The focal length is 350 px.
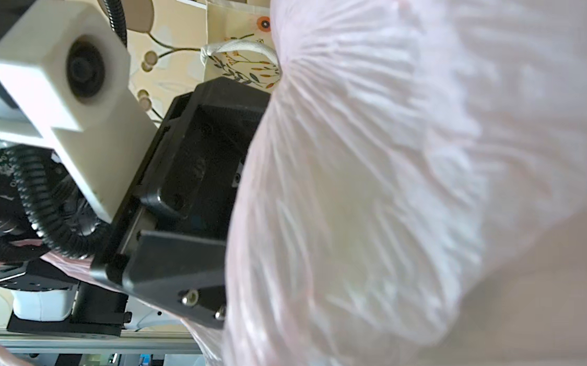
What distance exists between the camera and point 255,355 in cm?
6.5

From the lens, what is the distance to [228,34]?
1.739ft

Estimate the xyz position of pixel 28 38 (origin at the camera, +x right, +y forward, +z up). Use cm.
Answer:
(-7.6, 10.0, 3.9)

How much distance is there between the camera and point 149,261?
13.7 centimetres

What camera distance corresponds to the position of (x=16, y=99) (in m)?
0.106

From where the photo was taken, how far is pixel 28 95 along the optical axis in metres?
0.104

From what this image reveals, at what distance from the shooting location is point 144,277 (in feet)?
0.442

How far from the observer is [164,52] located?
73.9 cm

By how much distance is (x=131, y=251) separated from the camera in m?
0.155

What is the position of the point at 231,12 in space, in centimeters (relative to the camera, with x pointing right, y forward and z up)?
(-9.5, 53.2, 24.7)

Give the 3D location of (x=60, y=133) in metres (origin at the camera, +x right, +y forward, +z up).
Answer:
(-0.078, 0.118, 0.016)

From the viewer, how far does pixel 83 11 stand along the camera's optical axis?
0.110m
